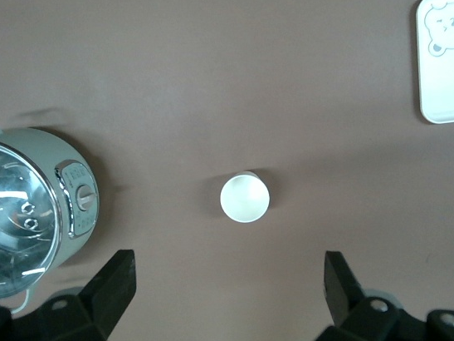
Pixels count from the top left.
camera-to-white cup @ x=244, y=197 distance: 52.2 centimeters
